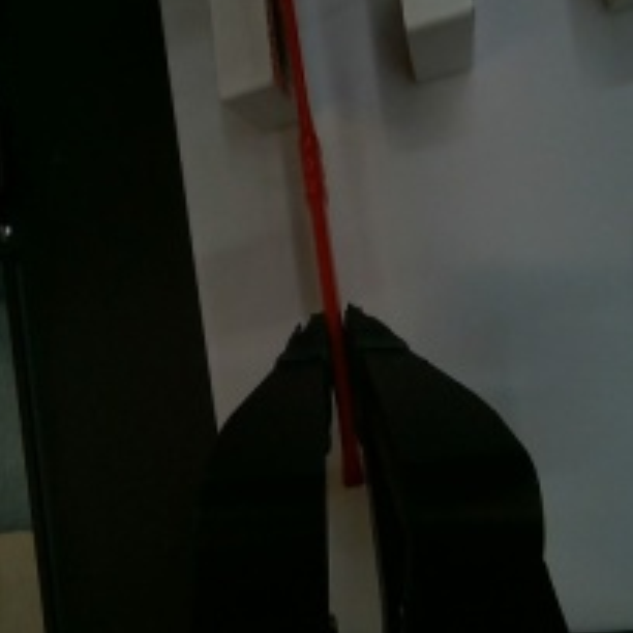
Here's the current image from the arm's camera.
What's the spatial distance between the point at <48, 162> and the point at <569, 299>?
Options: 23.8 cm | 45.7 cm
23.8 cm
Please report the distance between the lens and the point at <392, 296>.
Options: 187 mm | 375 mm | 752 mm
187 mm
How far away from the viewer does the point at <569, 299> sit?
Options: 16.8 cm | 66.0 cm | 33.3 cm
16.8 cm
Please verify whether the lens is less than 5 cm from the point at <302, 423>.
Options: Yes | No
No
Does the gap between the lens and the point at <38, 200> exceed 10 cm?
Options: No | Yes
Yes
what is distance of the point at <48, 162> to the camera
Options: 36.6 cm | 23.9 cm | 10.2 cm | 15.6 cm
23.9 cm
